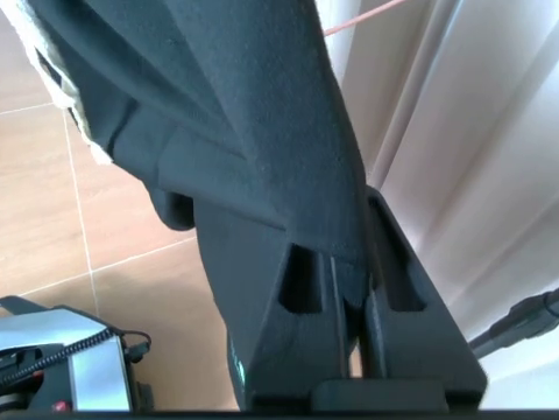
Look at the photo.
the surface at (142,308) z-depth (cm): 114.2
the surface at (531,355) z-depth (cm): 71.5
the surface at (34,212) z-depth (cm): 129.4
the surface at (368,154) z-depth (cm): 93.7
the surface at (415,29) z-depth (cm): 63.5
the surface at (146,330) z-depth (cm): 110.9
